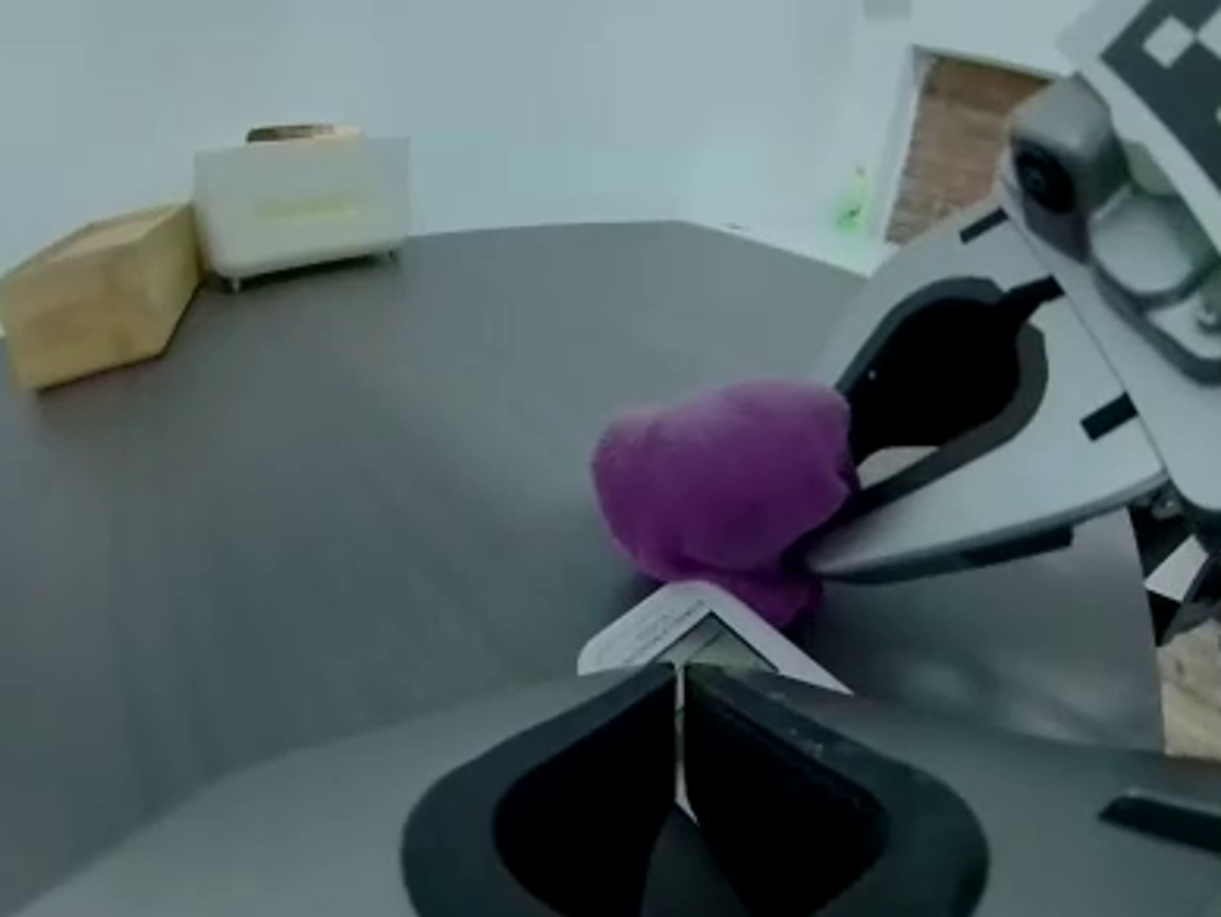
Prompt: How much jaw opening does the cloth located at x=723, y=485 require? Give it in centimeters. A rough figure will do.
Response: about 6 cm

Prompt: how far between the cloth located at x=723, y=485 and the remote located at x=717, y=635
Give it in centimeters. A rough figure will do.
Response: about 5 cm

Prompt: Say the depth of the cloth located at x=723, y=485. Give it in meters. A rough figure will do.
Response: about 0.11 m

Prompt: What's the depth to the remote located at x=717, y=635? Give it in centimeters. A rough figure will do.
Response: about 13 cm

